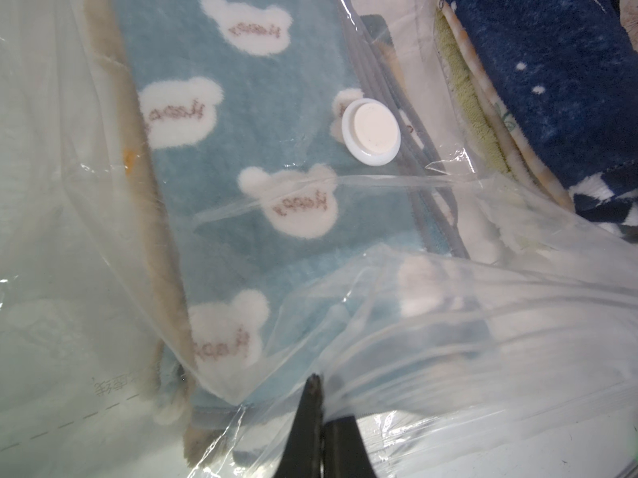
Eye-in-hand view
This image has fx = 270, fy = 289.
Q: Is point [625, 102] nearer to the point the photo was taken from than point [88, 124]?
A. Yes
B. No
A: B
Q: What distance is there between point [58, 241] and point [260, 224]?
A. 9.0 inches
B. 3.9 inches
C. 5.9 inches
A: C
Q: From the camera, how far is point [260, 224]?
A. 3.4 inches
B. 5.9 inches
A: B
Q: Seen from the camera, which is farther off, point [632, 64] or point [58, 241]?
A. point [58, 241]
B. point [632, 64]
A: B
